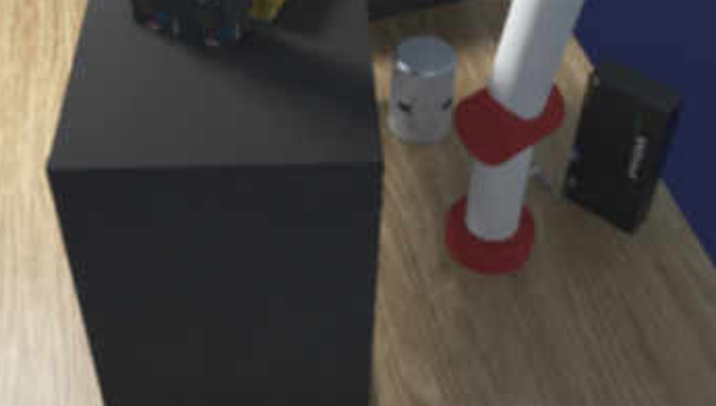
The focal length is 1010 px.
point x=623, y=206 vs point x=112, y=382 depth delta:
20.5cm
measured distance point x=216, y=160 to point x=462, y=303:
40.9cm
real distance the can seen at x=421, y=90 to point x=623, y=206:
25.5cm
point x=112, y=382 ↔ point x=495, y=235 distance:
40.2cm
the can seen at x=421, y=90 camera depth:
112.9cm
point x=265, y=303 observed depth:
81.4cm
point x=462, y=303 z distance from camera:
103.4cm
